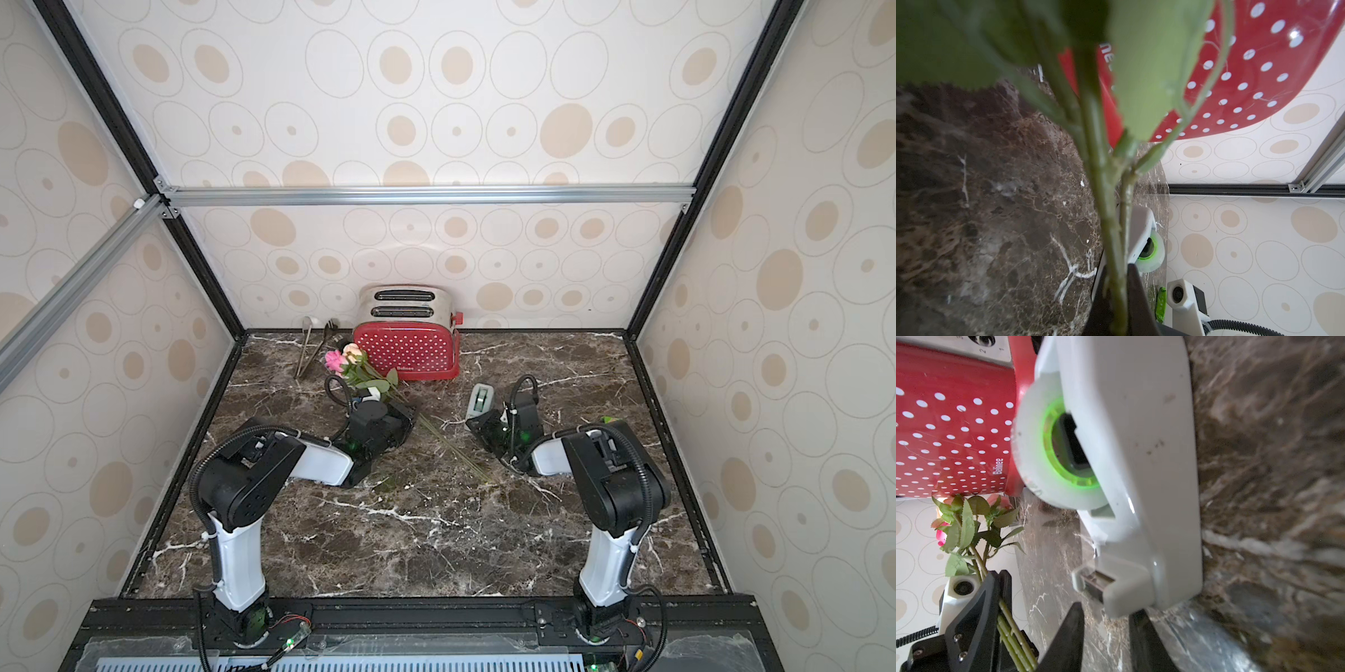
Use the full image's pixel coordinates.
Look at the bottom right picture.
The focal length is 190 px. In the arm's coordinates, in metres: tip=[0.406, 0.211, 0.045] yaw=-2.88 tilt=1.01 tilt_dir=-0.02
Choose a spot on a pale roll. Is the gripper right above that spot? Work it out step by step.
Pale roll: at (1039, 458)
Going straight down, the gripper lands at: (1153, 587)
Gap right in the image: about -0.007 m
Gap up in the image: about 0.069 m
Image right, in the arm's axes = (cos(yaw), sin(yaw)) = (cos(-2.88), sin(-2.88)) = (-0.966, -0.259)
Image up, in the arm's axes = (-sin(yaw), cos(yaw)) = (0.259, -0.966)
Move = gap right * image right + gap up * image up = -0.007 * (-0.966, -0.259) + 0.069 * (0.259, -0.966) = (0.025, -0.065) m
Goal = tip + move = (0.406, 0.211) + (0.025, -0.065) = (0.431, 0.146) m
Distance to move = sqrt(0.025^2 + (-0.065)^2) = 0.070 m
Lined up (within 0.02 m)? 0.070 >= 0.02, so no
